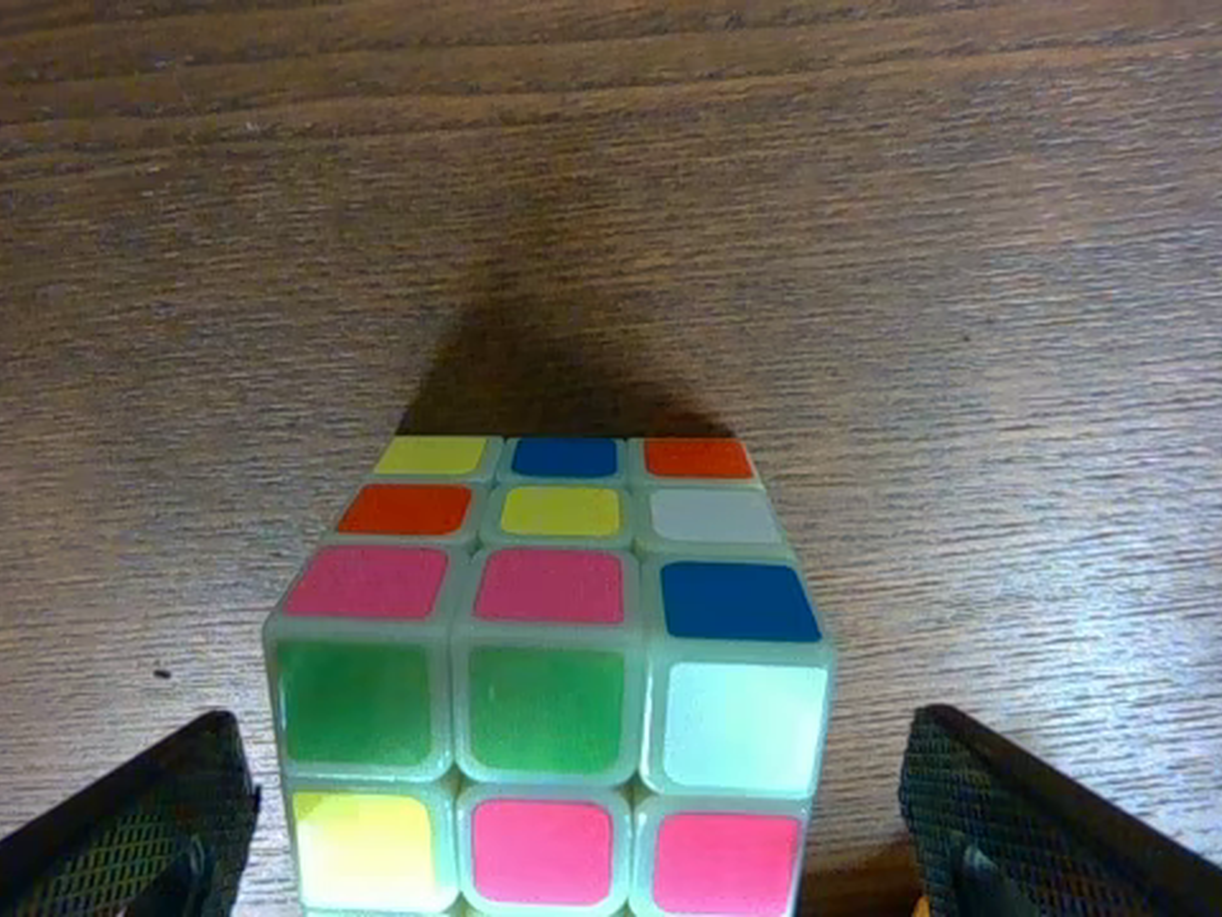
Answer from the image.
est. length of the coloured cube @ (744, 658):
0.024 m
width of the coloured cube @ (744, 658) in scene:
0.017 m
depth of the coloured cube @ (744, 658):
0.078 m
